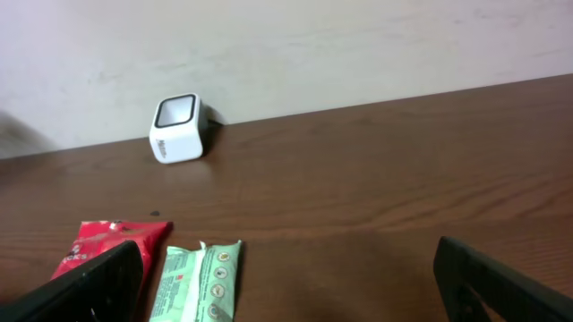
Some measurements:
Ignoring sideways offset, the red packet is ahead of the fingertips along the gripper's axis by 201 millimeters.
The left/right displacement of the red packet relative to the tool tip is 217 millimeters left.
